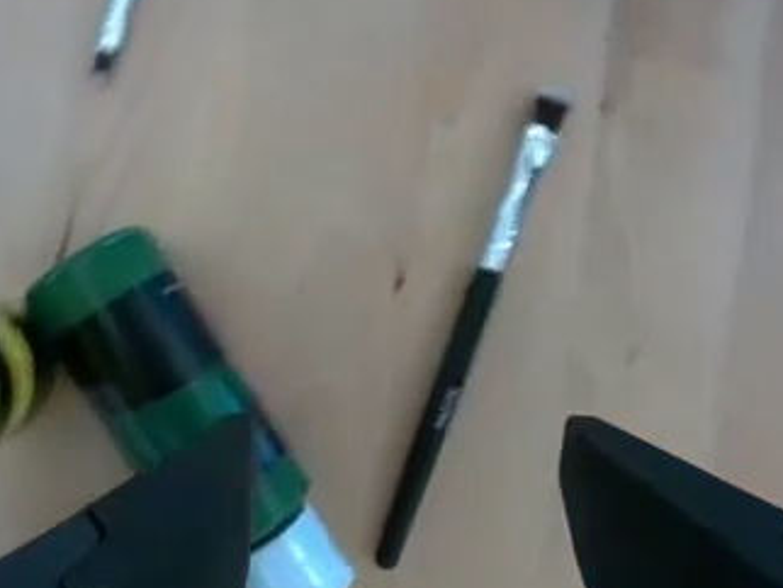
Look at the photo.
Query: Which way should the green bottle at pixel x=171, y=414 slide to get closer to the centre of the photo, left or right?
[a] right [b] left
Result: a
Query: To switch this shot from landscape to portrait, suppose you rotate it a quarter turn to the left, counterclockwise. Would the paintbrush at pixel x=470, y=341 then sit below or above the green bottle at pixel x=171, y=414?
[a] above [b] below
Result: a
